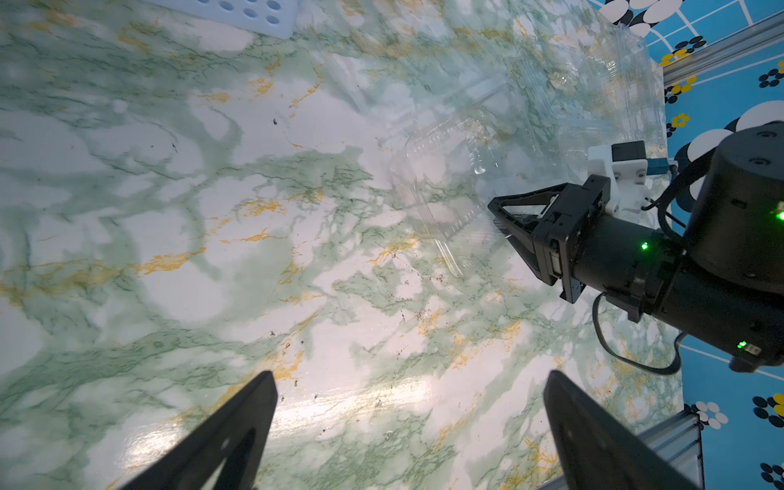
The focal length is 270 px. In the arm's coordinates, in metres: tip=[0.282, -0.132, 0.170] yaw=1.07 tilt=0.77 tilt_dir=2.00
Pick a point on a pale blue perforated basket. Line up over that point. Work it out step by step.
Pale blue perforated basket: pixel (262, 16)
Going straight down, the gripper lands at: (310, 316)
Offset right in the image ~ -0.050 m
Offset up in the image ~ 0.231 m
Image right, in the arm's axes = (cos(yaw), sin(yaw)) = (cos(1.07), sin(1.07)) = (0.480, 0.877)
Image up, in the arm's axes = (-sin(yaw), cos(yaw)) = (-0.877, 0.480)
Move = offset right * image right + offset up * image up = -0.050 * (0.480, 0.877) + 0.231 * (-0.877, 0.480) = (-0.227, 0.067) m
Target = tip + move = (0.282, -0.132) + (-0.227, 0.067) = (0.055, -0.065) m
Distance to move = sqrt((-0.227)**2 + 0.067**2) = 0.237 m
Already lined up (within 0.02 m)? 0.237 >= 0.02, so no
